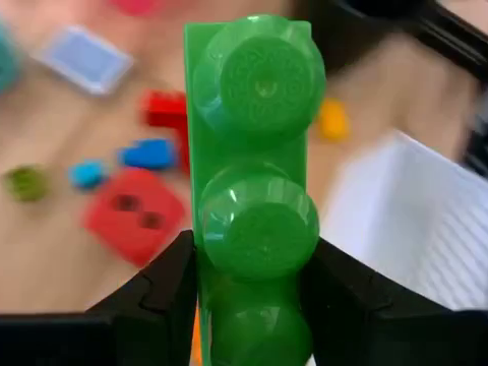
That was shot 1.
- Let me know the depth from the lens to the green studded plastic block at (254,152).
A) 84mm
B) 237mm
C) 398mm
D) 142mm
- A
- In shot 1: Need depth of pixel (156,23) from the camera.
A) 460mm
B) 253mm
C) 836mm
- A
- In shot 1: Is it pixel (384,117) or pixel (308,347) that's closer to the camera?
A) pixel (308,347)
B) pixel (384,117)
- A
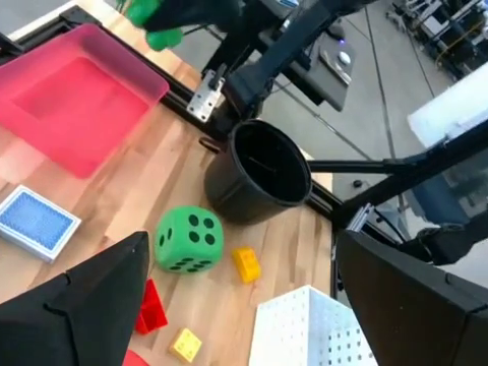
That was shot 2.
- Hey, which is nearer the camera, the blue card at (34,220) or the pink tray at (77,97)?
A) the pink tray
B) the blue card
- B
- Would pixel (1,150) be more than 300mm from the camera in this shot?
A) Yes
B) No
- A
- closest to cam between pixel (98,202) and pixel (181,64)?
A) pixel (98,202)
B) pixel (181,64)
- A
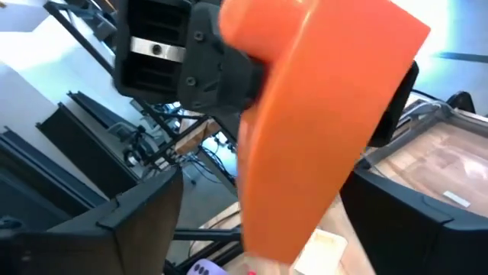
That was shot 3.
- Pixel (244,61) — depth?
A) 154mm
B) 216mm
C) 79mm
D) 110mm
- C
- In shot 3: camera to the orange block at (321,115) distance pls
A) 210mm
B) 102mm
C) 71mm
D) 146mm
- C
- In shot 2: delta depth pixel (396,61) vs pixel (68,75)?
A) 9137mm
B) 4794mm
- B
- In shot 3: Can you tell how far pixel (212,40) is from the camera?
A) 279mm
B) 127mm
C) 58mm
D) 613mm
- B
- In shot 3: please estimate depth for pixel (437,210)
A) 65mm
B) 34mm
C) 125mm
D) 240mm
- A
